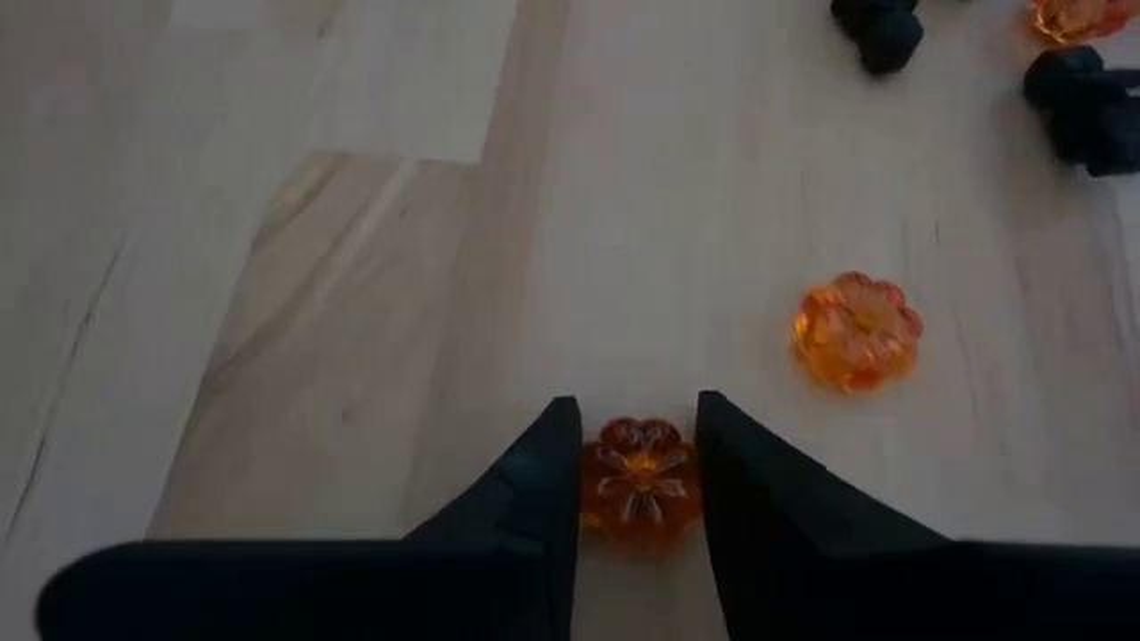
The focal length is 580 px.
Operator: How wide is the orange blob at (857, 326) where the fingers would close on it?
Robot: ~0.021 m
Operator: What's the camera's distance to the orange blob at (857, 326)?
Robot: ~0.103 m
